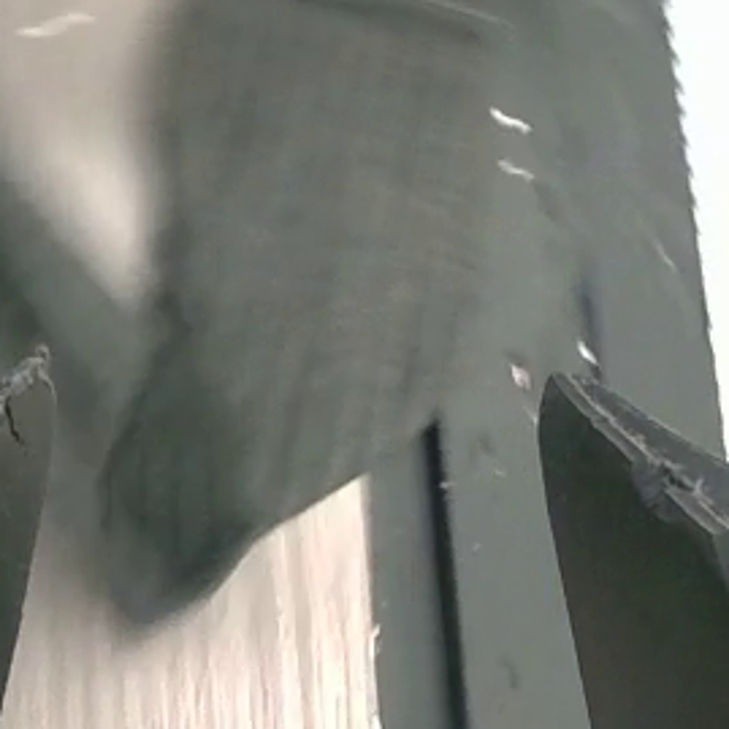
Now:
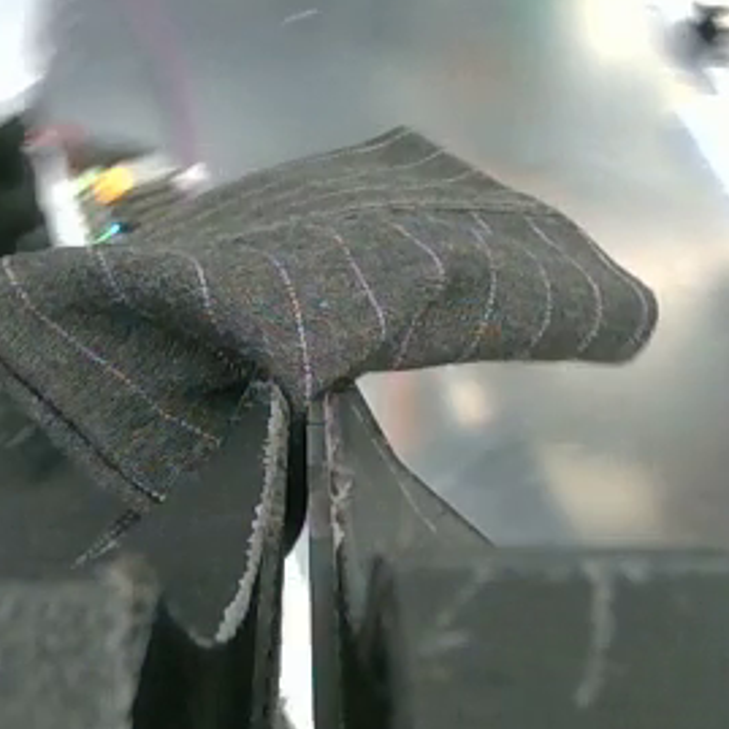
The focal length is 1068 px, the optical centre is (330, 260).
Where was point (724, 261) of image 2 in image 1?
out of view
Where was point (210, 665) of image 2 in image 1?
on the gripper
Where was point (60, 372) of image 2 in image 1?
moved
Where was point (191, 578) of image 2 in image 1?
on the gripper
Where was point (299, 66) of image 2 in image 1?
out of view
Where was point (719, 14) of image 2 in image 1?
out of view
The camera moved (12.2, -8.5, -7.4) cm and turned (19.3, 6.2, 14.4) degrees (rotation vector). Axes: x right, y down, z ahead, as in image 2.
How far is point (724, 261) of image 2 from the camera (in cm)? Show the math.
Same point in image 1: out of view, so can't triangulate
Depth by eye ≈ 61.3 cm
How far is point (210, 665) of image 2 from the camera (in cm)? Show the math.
Same point in image 1: it moves with the camera, so can't triangulate
Depth by eye ≈ 4.4 cm
